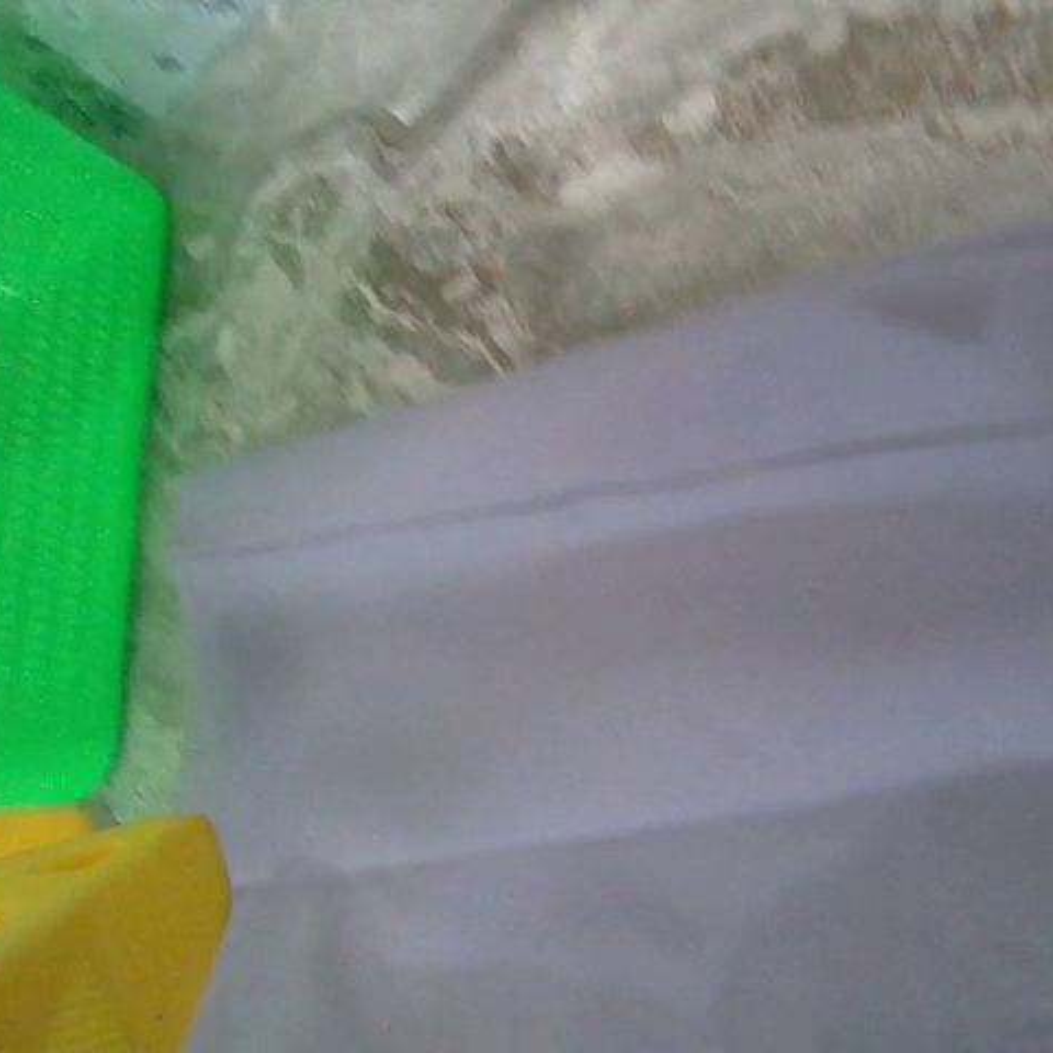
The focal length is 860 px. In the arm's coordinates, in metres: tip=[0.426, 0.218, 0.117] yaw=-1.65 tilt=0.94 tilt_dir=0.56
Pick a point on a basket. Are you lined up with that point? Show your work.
Basket: pixel (49, 231)
Where the gripper would land if it went straight down: (953, 805)
Offset right in the picture ≈ -0.334 m
Offset up in the picture ≈ 0.232 m
Picture right, in the arm's axes = (cos(yaw), sin(yaw)) = (cos(-1.65), sin(-1.65)) = (-0.079, -0.997)
Picture up, in the arm's axes = (-sin(yaw), cos(yaw)) = (0.997, -0.079)
Move = offset right × picture right + offset up × picture up = -0.334 × (-0.079, -0.997) + 0.232 × (0.997, -0.079) = (0.258, 0.315) m
Target = tip + move = (0.426, 0.218) + (0.258, 0.315) = (0.684, 0.533) m
Distance to move = √(0.258² + 0.315²) = 0.407 m
Lined up (within 0.02 m)? 0.407 ≥ 0.02, so no
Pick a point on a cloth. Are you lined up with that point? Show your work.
Cloth: pixel (672, 689)
Where the gripper would land if it went straight down: (953, 805)
Offset right in the picture ≈ -0.064 m
Offset up in the picture ≈ 0.026 m
Picture right, in the arm's axes = (cos(yaw), sin(yaw)) = (cos(-1.65), sin(-1.65)) = (-0.079, -0.997)
Picture up, in the arm's axes = (-sin(yaw), cos(yaw)) = (0.997, -0.079)
Move = offset right × picture right + offset up × picture up = -0.064 × (-0.079, -0.997) + 0.026 × (0.997, -0.079) = (0.031, 0.062) m
Target = tip + move = (0.426, 0.218) + (0.031, 0.062) = (0.457, 0.280) m
Distance to move = √(0.031² + 0.062²) = 0.069 m
Lined up (within 0.02 m)? 0.069 ≥ 0.02, so no
